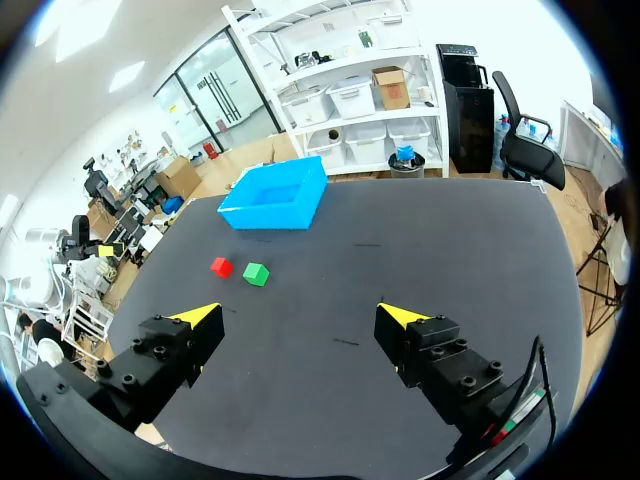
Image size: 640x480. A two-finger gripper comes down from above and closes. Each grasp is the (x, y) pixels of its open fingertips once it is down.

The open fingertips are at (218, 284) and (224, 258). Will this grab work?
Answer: Yes

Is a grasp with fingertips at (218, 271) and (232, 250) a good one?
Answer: No

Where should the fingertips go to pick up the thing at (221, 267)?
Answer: [[215, 280], [229, 258]]

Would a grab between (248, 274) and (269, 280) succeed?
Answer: Yes

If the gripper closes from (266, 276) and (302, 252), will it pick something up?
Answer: No

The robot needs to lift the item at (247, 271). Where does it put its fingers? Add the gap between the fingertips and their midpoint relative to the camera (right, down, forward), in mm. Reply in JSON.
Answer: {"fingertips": [[242, 287], [277, 267]], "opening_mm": 76, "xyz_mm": [-88, 79, 368]}

